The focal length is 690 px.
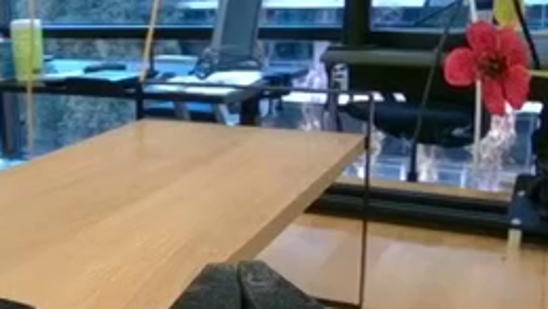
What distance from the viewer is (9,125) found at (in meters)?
3.31

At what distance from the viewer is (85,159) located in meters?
0.46

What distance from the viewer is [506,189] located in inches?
33.96

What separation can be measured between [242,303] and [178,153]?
392mm

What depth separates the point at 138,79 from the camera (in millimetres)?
2129

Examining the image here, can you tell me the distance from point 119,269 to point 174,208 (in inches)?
3.32

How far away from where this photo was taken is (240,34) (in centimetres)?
296.1

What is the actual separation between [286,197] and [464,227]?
0.44 m

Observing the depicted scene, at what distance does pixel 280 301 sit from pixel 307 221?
0.70m

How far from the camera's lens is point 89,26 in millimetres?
3416

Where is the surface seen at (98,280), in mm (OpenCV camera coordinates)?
(-71, 51, 267)

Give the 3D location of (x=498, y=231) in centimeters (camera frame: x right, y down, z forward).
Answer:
(23.1, 8.2, 75.6)

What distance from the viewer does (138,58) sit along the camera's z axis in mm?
3396

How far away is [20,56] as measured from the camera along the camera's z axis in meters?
2.25

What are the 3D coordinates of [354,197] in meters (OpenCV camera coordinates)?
(0.090, 0.051, 0.821)

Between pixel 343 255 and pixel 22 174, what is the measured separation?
365 mm

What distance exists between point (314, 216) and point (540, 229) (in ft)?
0.76

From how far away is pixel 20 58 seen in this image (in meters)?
2.25
